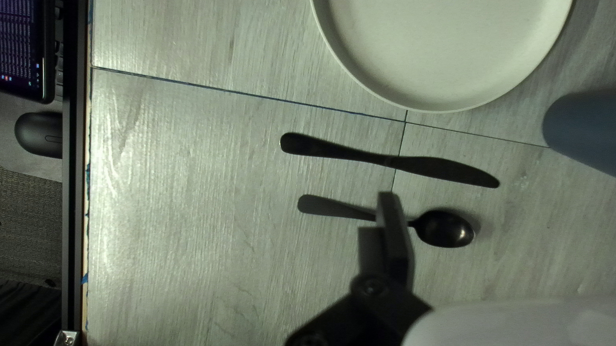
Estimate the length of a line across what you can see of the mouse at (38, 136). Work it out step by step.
True span ≈ 8.4 cm
Endpoints: (38, 112), (38, 154)
Span in pixels = 154 - 112 = 42 px
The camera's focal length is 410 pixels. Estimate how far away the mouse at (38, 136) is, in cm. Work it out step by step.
Distance = focal length · true span / span in pixels = 410 · 8.4 / 42 = 82.0 cm
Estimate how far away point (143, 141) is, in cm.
40.4
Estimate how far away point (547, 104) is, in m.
0.435
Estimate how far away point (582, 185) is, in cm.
46.3
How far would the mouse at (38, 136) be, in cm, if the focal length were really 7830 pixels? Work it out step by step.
Distance = focal length · true span / span in pixels = 7830 · 8.4 / 42 = 1566.0 cm
